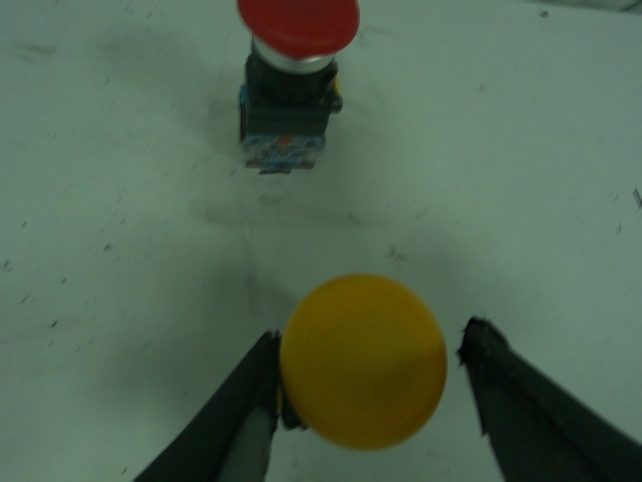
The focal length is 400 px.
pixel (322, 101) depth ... 15.5 centimetres
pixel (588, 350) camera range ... 18.7 centimetres
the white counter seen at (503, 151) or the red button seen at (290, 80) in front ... The red button
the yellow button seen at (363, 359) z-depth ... 8.6 centimetres
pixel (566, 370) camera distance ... 18.1 centimetres
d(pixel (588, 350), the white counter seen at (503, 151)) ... 11.0 centimetres
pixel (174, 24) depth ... 20.4 centimetres
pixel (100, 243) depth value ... 16.0 centimetres
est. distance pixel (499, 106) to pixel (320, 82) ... 13.7 centimetres
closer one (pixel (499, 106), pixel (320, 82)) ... Pixel (320, 82)
